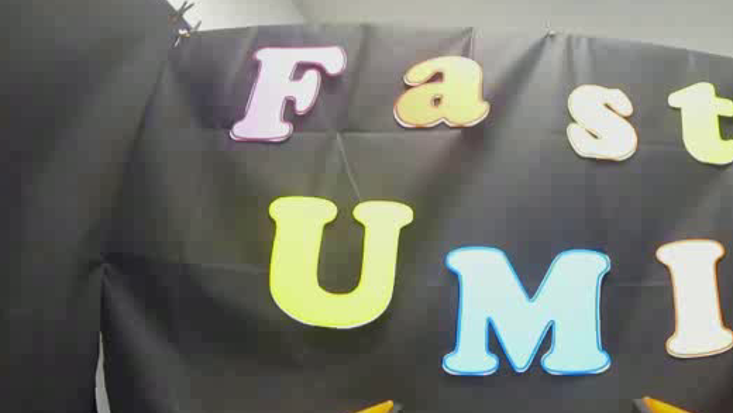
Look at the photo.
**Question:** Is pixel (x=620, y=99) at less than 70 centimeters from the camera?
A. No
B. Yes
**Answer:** A

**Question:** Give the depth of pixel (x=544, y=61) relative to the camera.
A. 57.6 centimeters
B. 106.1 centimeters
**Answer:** B

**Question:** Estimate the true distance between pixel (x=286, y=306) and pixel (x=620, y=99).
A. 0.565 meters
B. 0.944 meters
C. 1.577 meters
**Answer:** B

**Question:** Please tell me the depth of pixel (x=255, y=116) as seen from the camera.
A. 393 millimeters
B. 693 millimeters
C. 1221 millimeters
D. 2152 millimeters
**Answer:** C

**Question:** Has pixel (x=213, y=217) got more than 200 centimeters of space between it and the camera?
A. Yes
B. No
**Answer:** B

